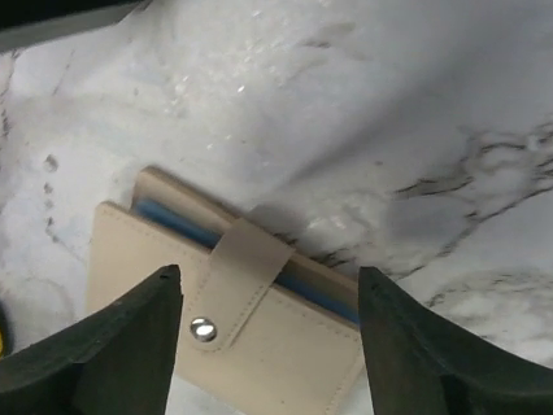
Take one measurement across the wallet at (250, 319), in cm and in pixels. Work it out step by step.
Physical size: about 10.6 cm
Edge pixels: (93, 230), (354, 378)
Size in the image = sqrt((354 - 93)^2 + (378 - 230)^2) = 300 px
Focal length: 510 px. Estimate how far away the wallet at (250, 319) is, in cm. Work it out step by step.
Depth = focal length * physical size / size in the image = 510 * 10.6 / 300 = 18.0 cm
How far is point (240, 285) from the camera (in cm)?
16.4
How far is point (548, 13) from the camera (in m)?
0.117
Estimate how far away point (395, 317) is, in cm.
10.1
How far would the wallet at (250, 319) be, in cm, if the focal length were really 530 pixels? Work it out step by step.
Depth = focal length * physical size / size in the image = 530 * 10.6 / 300 = 18.7 cm
